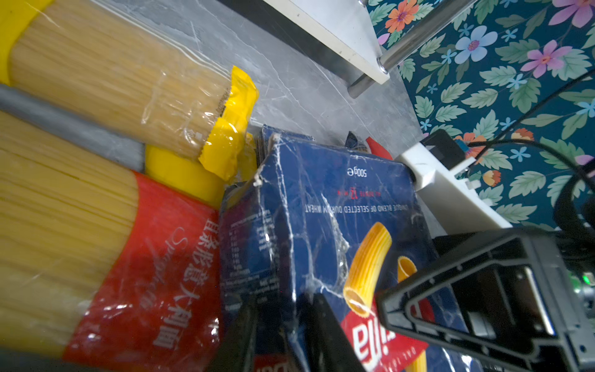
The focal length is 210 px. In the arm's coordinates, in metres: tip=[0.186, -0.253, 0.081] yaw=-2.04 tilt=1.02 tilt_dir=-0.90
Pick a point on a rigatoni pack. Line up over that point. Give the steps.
Rigatoni pack: at (321, 199)
Spot straight below the gripper: (283, 308)
Gap right in the picture ≈ 0.012 m
Gap up in the picture ≈ 0.045 m
Picture right, in the arm's axes = (cos(yaw), sin(yaw)) = (cos(-2.04), sin(-2.04)) = (-0.452, -0.892)
Picture up, in the arm's axes = (-sin(yaw), cos(yaw)) = (0.892, -0.452)
Move = gap right × picture right + gap up × picture up = 0.012 × (-0.452, -0.892) + 0.045 × (0.892, -0.452) = (0.035, -0.031) m
Goal = tip + move = (0.186, -0.253) + (0.035, -0.031) = (0.221, -0.284) m
Length of the move = √(0.035² + (-0.031)²) = 0.047 m
Already lined up (within 0.02 m)? 0.047 ≥ 0.02, so no
